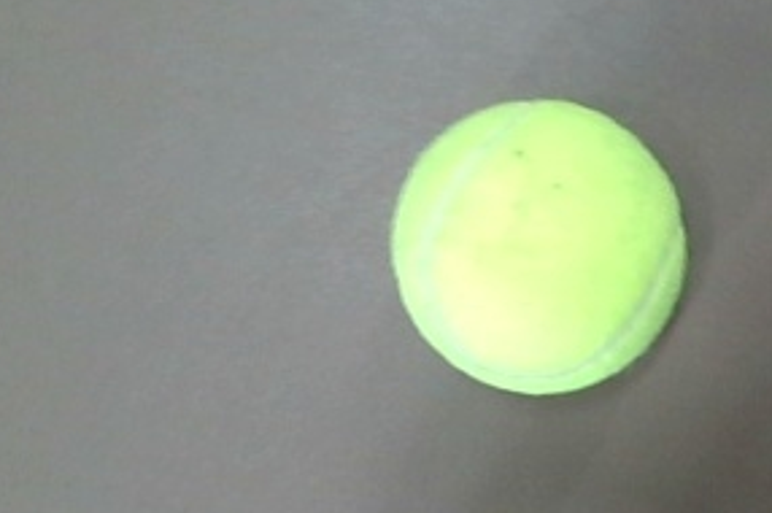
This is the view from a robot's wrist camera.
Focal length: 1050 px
Measured across, the yellow-green tennis ball comes to 6.4 centimetres.
The depth at the yellow-green tennis ball is 22.1 centimetres.
